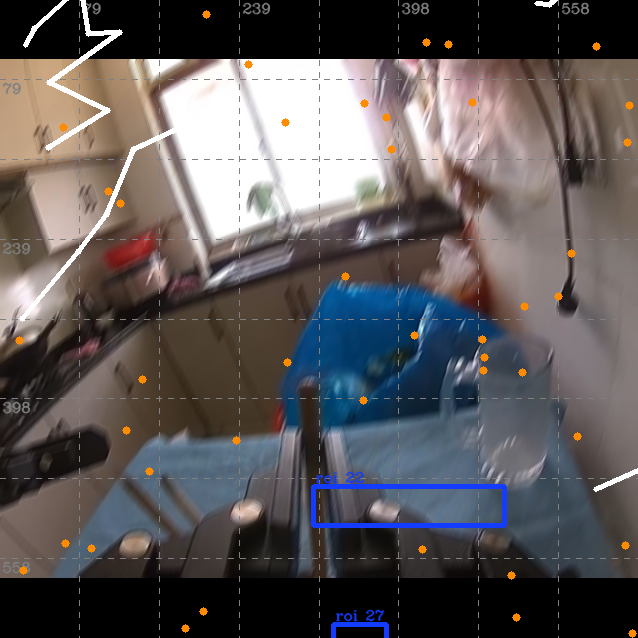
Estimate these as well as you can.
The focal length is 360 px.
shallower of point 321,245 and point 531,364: point 531,364
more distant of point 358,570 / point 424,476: point 424,476
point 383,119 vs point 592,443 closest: point 592,443
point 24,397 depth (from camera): 0.956 m
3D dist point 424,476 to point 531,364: 0.185 m
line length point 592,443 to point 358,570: 0.608 m
